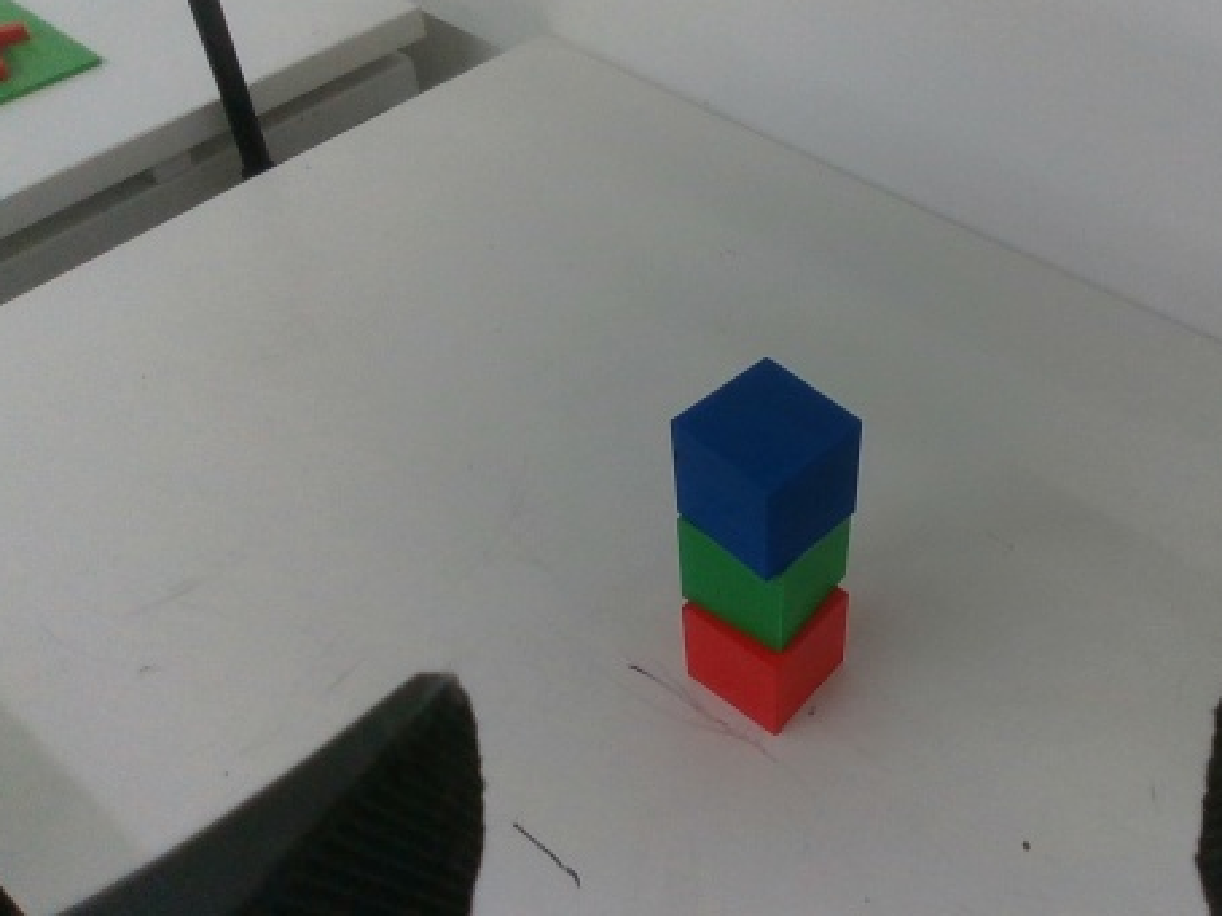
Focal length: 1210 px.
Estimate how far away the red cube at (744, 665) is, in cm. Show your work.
Real size: about 6.7 cm
Edges: (687, 671), (842, 657)
Apparent size = sqrt((842 - 687)^2 + (671 - 657)^2) = 156 px
Distance from the camera = focal length * real size / apparent size = 1210 * 6.7 / 156 = 52.0 cm
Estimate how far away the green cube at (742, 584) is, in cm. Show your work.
Real size: about 6.1 cm
Edges: (683, 584), (836, 584)
Apparent size = 836 - 683 = 153 px
Distance from the camera = focal length * real size / apparent size = 1210 * 6.1 / 153 = 48.2 cm
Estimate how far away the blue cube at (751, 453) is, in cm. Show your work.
Real size: about 7.3 cm
Edges: (690, 406), (841, 522)
Apparent size = sqrt((841 - 690)^2 + (522 - 406)^2) = 190 px
Distance from the camera = focal length * real size / apparent size = 1210 * 7.3 / 190 = 46.5 cm
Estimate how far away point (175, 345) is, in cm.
68.6
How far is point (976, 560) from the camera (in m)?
0.58
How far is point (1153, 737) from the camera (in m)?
0.52
